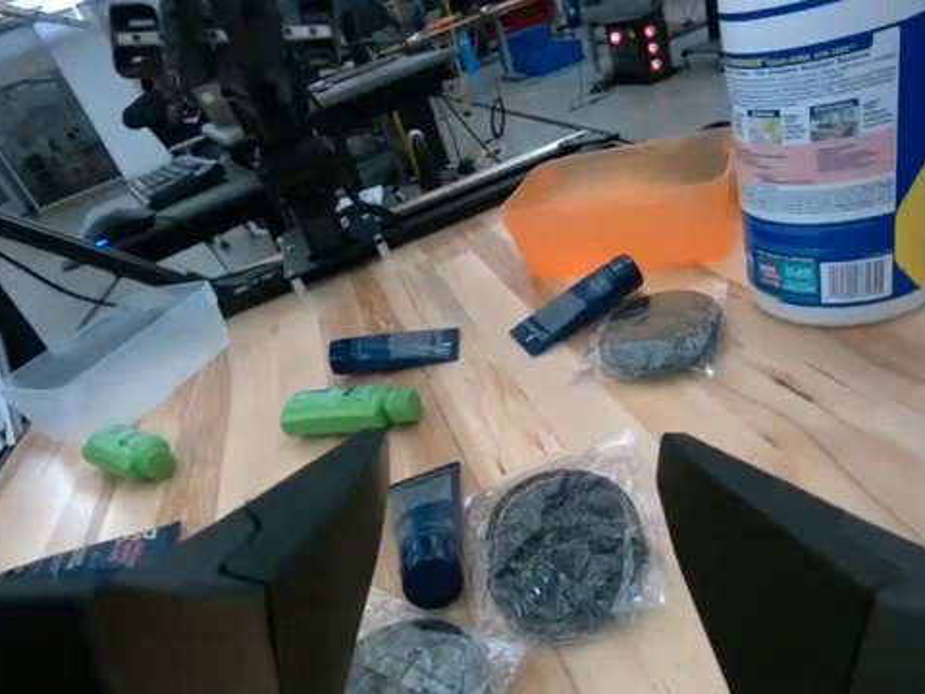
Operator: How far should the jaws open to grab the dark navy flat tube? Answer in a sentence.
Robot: The dark navy flat tube is roughly 0.033 metres across.
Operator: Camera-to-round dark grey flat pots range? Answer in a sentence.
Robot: The range from the camera to the round dark grey flat pots is 0.294 metres.
